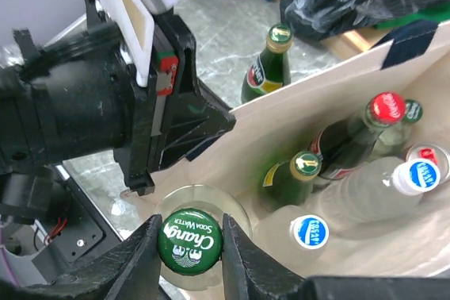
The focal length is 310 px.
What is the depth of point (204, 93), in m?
0.197
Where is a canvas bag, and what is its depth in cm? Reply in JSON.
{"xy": [278, 124], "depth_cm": 29.6}
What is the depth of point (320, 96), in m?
0.273
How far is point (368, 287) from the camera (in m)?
0.034
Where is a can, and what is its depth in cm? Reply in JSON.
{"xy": [432, 151], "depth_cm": 35.1}
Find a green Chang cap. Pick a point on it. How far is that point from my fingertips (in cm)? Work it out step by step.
Where the fingertips would meet: at (191, 222), depth ≈ 14.9 cm
Green Chang cap: at (193, 235), depth ≈ 11.7 cm
Forward = object depth - fingertip depth = 11.7 - 14.9 = -3.2 cm
Right of the fingertips ≈ 0.2 cm
Down from the fingertips ≈ 0.1 cm
Straight-line distance = √(forward² + right² + down²) = √((-3.2)² + 0.2² + 0.1²) = 3.2 cm
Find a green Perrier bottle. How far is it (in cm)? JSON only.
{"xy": [268, 75], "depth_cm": 38.5}
